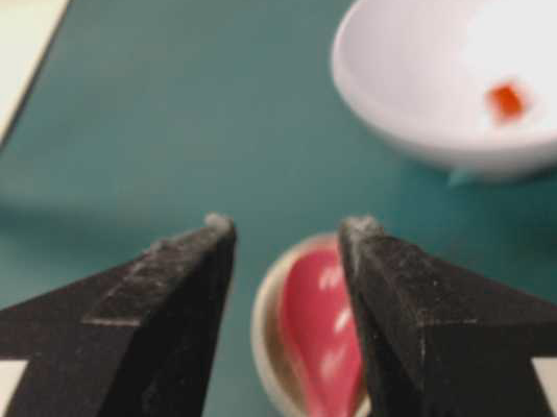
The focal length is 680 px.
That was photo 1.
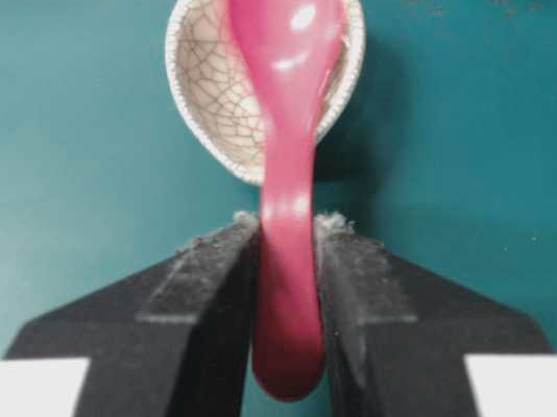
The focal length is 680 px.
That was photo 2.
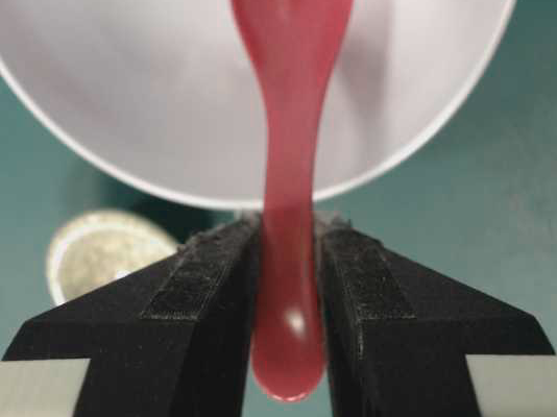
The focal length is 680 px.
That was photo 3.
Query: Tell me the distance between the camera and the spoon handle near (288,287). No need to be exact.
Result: 161 mm
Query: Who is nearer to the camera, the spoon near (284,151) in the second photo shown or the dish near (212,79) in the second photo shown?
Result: the spoon
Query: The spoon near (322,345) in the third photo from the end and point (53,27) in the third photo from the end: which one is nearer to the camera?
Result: the spoon near (322,345) in the third photo from the end
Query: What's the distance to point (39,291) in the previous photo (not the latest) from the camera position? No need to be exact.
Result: 209 mm
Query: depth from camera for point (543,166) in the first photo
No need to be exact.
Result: 288 mm
